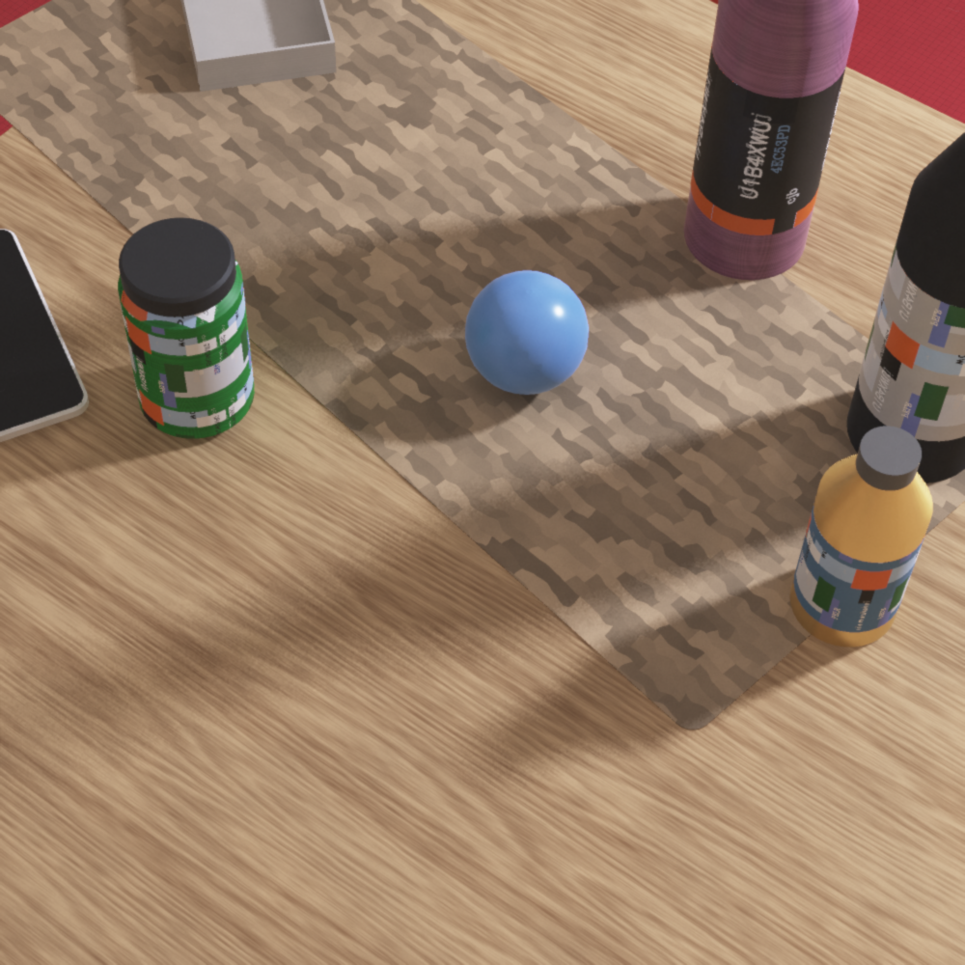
Along the camera's viewing axis, the ball @ (526, 332) is 1.107 metres out.
Along the camera's viewing axis, the surface at (19, 419) is 1.133 metres out.
The distance separating the bottle @ (862, 540) and the ball @ (526, 332) is roughly 0.232 metres.
The distance separating the surface at (697, 189) and the jar @ (186, 327) is roughly 0.330 metres.
The estimated depth of the surface at (238, 325) from the camera is 1.083 metres.
The z-distance from the camera to the jar @ (186, 327) is 1.053 metres.
Comparing the bottle @ (862, 540) and the surface at (278, 57), the smaller distance from the camera belongs to the bottle @ (862, 540).
Measured from the camera, the surface at (697, 189) is 1.191 metres away.
